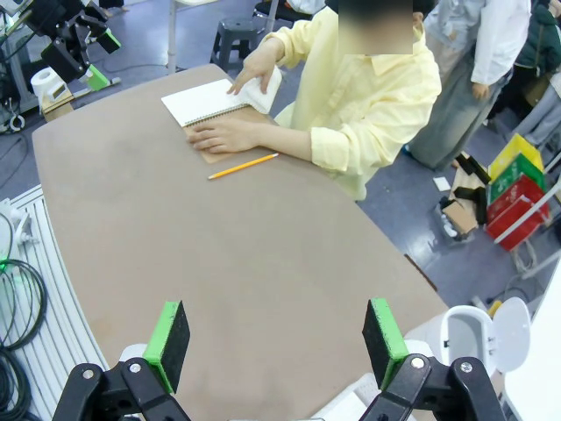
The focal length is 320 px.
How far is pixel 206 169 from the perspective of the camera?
0.680 metres

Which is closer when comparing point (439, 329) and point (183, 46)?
point (439, 329)

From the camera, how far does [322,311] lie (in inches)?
21.83

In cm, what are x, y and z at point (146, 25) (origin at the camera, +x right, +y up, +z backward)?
(-143.2, 205.7, -275.4)

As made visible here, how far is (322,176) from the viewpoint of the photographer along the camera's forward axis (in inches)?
28.76

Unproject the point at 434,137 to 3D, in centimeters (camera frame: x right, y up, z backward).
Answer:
(107.3, 57.2, -201.4)

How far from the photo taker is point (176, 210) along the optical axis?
0.611 m

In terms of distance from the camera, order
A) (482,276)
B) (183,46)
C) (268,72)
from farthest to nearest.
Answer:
(183,46) → (482,276) → (268,72)

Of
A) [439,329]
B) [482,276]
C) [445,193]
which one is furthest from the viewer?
[445,193]

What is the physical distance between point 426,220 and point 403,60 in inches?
59.57

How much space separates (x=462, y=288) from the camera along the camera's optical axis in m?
1.717

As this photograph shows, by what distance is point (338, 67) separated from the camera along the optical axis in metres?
0.736

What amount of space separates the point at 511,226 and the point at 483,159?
3.453 ft

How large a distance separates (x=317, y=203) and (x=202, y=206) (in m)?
0.242

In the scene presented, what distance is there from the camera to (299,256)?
60.8cm

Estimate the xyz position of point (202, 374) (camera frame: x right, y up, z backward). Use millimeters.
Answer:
(-124, -248, -457)

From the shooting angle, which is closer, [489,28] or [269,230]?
[269,230]

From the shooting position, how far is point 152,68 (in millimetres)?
2316

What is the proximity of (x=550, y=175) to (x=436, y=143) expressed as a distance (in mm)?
1896

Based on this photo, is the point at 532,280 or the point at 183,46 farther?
the point at 183,46

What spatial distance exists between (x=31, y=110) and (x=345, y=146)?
93.44 inches

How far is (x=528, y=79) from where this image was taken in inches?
103.05

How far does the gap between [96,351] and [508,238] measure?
2454 mm
